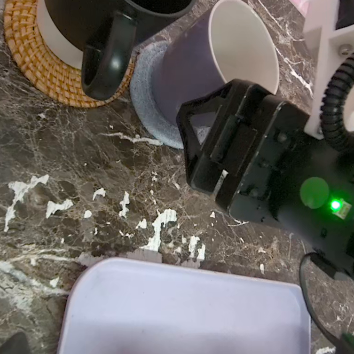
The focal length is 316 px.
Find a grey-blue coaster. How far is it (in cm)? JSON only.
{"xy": [147, 109], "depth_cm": 29.5}
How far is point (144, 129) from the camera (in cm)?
29.7
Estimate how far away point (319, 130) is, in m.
0.173
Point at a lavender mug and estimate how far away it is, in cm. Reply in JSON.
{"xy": [208, 61], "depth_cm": 23.6}
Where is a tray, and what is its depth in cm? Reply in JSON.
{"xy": [180, 328], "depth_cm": 28.3}
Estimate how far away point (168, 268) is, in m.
0.274
